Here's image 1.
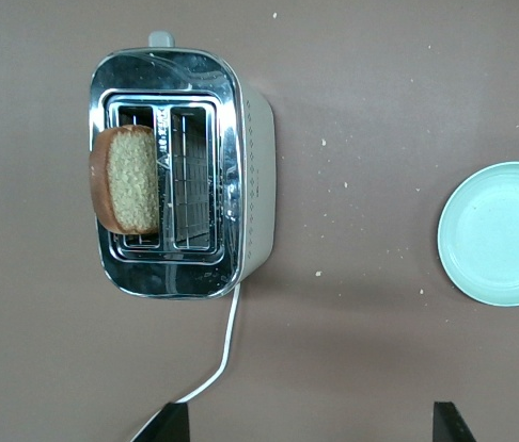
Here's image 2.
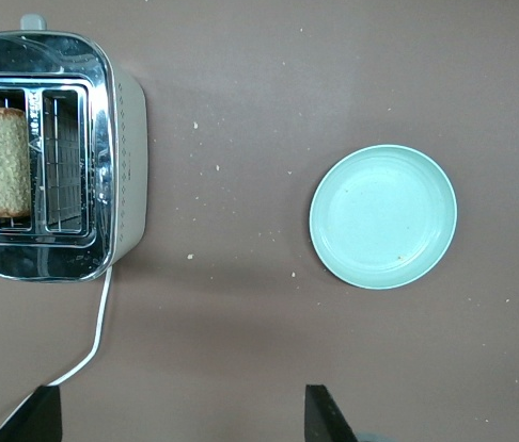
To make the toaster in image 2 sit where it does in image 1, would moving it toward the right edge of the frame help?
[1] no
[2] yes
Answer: [2]
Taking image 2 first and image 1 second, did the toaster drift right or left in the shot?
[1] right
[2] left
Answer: [1]
